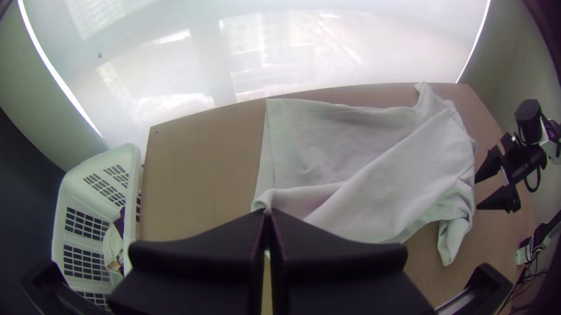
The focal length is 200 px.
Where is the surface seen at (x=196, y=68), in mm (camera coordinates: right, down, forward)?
(-222, -297, 567)

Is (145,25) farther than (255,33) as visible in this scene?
No

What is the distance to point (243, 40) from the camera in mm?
529

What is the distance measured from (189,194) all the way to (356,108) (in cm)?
39.8

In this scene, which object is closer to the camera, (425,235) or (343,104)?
(425,235)

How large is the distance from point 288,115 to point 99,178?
57.2 centimetres

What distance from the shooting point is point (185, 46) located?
49.1 centimetres

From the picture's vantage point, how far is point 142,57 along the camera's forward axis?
0.470 meters

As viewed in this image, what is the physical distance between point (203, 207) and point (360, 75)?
29.54 inches

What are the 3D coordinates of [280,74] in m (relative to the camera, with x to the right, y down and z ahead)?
(0.048, -0.305, 0.658)

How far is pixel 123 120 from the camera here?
2.098ft

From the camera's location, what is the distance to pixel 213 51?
20.99 inches

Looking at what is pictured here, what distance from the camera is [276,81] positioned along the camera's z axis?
2.233 ft

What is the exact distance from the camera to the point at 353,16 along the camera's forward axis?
487 mm

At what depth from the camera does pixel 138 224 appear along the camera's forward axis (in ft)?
1.050

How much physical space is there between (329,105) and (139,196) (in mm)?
456

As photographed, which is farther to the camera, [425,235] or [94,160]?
[94,160]

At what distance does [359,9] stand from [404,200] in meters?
0.597

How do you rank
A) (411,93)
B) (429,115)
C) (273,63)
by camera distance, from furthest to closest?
(273,63) → (411,93) → (429,115)

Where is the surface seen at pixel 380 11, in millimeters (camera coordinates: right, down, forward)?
(389, -515, 460)

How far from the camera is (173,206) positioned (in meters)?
0.337

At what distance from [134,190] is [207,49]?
1.464 feet

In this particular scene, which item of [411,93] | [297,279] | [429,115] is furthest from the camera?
[411,93]
